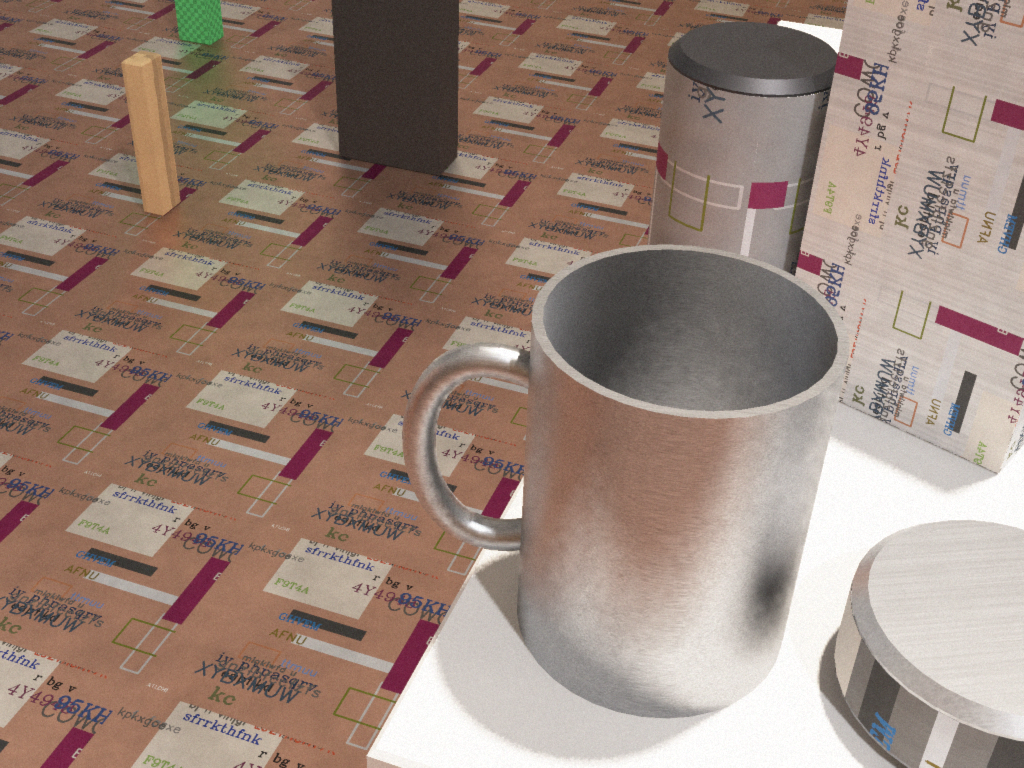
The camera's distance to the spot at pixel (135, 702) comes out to 1387 millimeters.
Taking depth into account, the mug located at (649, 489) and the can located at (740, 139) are 185 millimeters apart.
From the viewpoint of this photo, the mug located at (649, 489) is 317 millimeters away.
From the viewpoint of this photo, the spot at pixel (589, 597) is 347 millimeters away.
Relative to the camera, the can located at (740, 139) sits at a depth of 454 millimeters.
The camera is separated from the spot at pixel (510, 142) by 2585 millimeters.
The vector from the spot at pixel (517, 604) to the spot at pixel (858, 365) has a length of 175 millimeters.
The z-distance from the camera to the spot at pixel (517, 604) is 395 millimeters.
